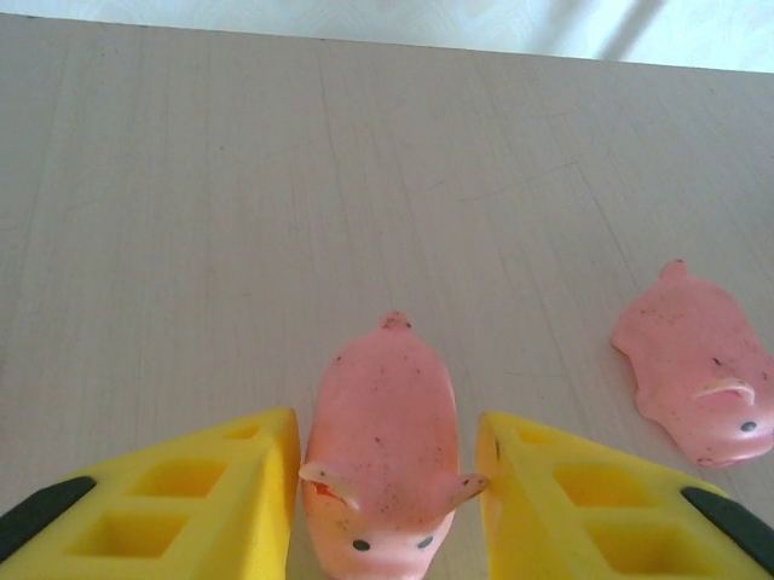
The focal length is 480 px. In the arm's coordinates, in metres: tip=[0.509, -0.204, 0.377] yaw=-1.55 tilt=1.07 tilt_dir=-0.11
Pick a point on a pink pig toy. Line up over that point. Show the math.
Pink pig toy: at (385, 488)
Spot straight below the gripper: (390, 435)
Gap right in the image ≈ -0.004 m
Gap up in the image ≈ -0.012 m
Image right, in the arm's axes = (cos(yaw), sin(yaw)) = (cos(-1.55), sin(-1.55)) = (0.021, -1.000)
Image up, in the arm's axes = (-sin(yaw), cos(yaw)) = (1.000, 0.021)
Move = gap right × image right + gap up × image up = -0.004 × (0.021, -1.000) + (-0.012) × (1.000, 0.021) = (-0.012, 0.004) m
Target = tip + move = (0.509, -0.204) + (-0.012, 0.004) = (0.497, -0.200) m
Distance to move = √((-0.012)² + 0.004²) = 0.013 m
Lined up to begin with (within 0.02 m)? 0.013 < 0.02, so yes
